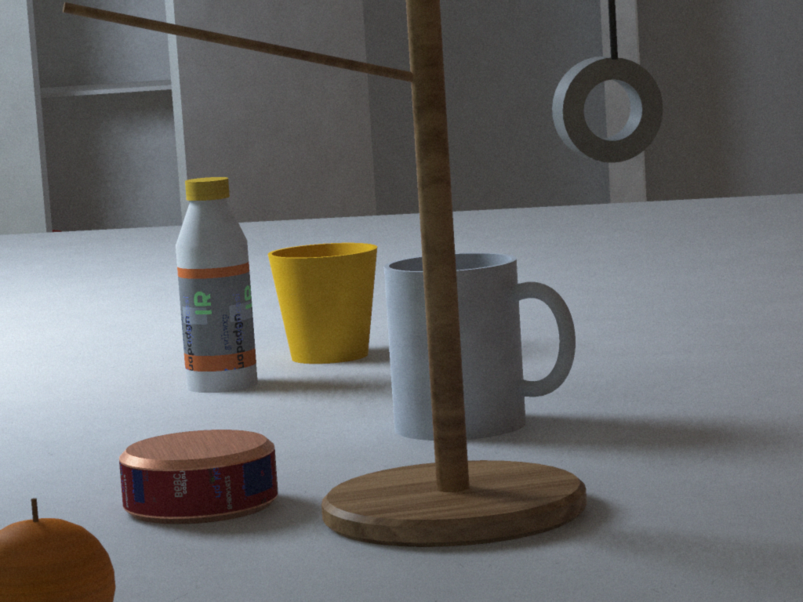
the can at pixel (x=198, y=476) camera depth:
1.3 meters
depth of the bottle at pixel (x=215, y=292):
1.6 meters
closer to camera (pixel (x=376, y=457) vs the cup at pixel (x=325, y=299)):
pixel (x=376, y=457)
the mug at pixel (x=480, y=342) distance from lens:
1.4 meters
pixel (x=668, y=470) observed depth:
1.3 meters
pixel (x=697, y=70) distance from viewpoint:
4.1 meters
